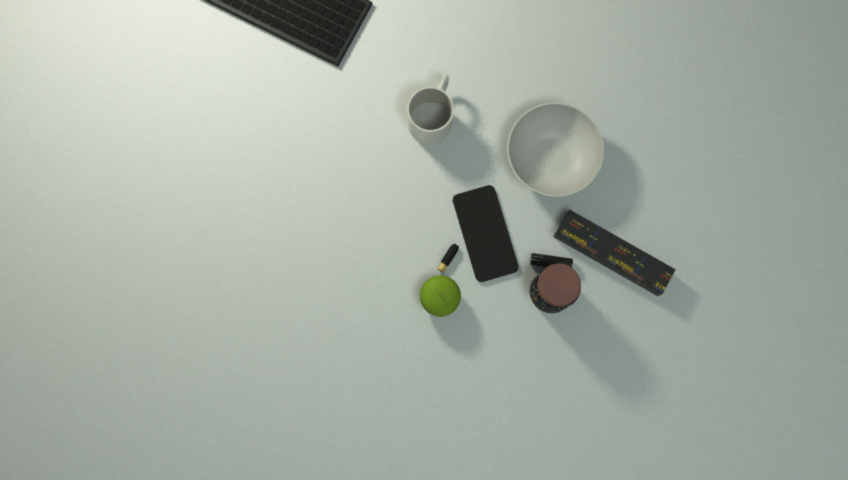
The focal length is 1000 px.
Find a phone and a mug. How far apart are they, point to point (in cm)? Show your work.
Phone: pixel (485, 233), depth: about 168.6 cm
Mug: pixel (430, 113), depth: about 172.3 cm
Difference in the image plane: about 22.7 cm
Depth difference = 172.3 - 168.6 = 3.7 cm
Distance = sqrt(difference in the image plane^2 + depth difference^2) = sqrt(22.7^2 + 3.7^2) = 23.0 cm
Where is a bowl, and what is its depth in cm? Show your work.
Location: (555, 149)
Opposite edges: (507, 149), (603, 149)
Apparent size = 603 - 507 = 96 px
Real size: about 16.0 cm
Depth = focal length * real size / apparent size = 1000 * 16.0 / 96 = 166.7 cm
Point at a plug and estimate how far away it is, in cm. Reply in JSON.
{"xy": [448, 257], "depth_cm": 167.2}
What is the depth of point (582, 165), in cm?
169.9
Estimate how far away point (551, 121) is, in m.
1.707
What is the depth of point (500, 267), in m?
1.677
